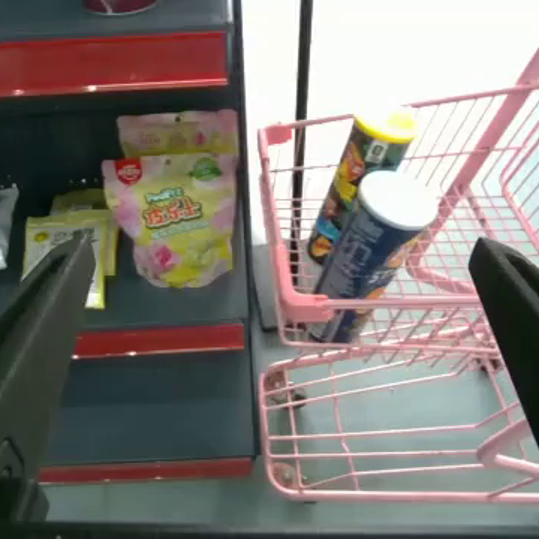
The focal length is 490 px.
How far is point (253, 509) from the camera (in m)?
1.002
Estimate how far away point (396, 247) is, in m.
0.419
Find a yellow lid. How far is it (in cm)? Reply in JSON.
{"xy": [388, 126], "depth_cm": 48.3}
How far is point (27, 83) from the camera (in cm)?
38.6
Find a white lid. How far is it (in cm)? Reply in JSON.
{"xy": [399, 201], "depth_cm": 41.0}
